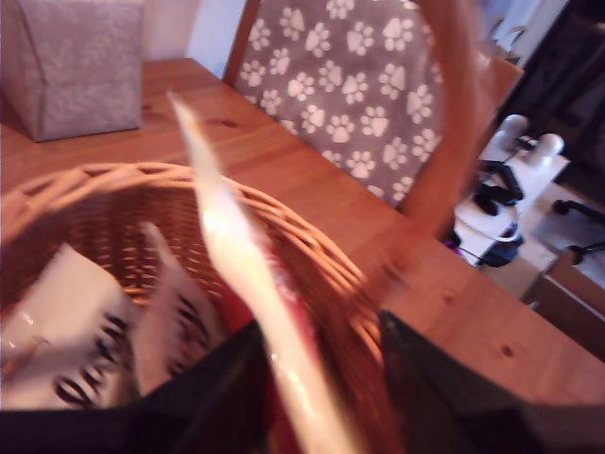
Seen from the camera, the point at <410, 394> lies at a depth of 10 cm.
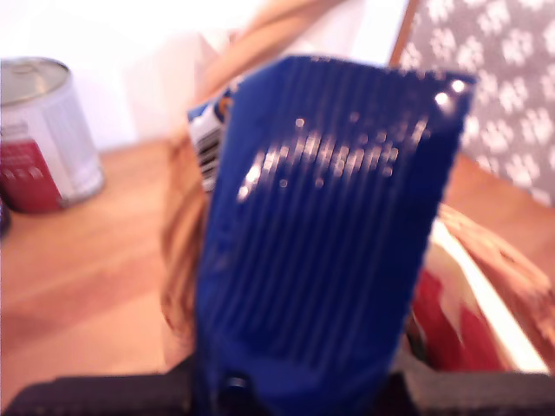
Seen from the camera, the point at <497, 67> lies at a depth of 44 cm.
